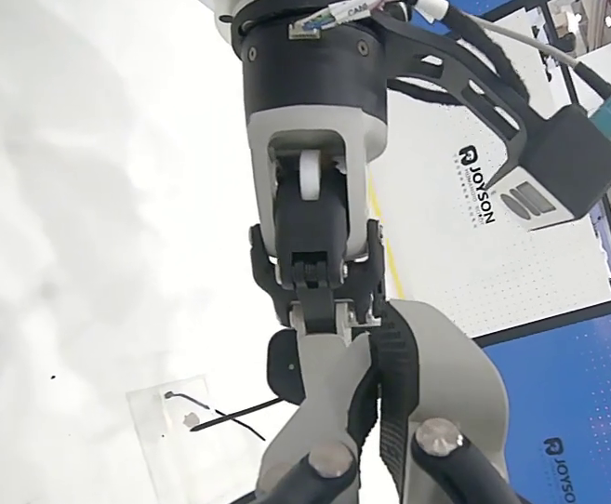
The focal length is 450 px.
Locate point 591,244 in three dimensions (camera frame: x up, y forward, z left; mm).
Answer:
(33, 1592, -1091)

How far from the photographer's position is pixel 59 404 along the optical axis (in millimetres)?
256

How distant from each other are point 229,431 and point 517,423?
5.751 feet

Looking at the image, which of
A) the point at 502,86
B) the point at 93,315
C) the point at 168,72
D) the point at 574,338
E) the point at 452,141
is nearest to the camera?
the point at 502,86

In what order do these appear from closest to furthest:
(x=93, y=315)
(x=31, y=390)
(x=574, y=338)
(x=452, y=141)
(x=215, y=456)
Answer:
(x=31, y=390) < (x=93, y=315) < (x=215, y=456) < (x=574, y=338) < (x=452, y=141)

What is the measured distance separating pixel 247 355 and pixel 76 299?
0.142 metres

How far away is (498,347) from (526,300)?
0.740 ft

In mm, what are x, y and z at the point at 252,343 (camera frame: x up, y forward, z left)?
(-81, 397, 46)

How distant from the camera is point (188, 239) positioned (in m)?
0.376

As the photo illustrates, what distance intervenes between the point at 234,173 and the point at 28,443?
0.280m

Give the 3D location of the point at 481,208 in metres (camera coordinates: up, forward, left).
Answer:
(0.170, 1.801, -0.708)

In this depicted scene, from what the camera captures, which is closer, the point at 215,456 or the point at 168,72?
the point at 215,456

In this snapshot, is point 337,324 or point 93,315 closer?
point 337,324

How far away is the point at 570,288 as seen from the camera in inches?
63.75

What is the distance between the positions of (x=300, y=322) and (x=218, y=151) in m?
0.269

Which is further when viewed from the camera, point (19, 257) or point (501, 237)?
point (501, 237)

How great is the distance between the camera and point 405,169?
1.971m

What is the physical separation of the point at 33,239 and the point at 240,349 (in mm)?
163

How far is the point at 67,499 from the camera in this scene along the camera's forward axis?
9.48 inches

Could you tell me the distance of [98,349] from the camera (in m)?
0.286

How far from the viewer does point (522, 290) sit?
170.6cm

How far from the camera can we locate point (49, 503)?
9.21 inches

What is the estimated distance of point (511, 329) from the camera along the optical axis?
5.632 ft
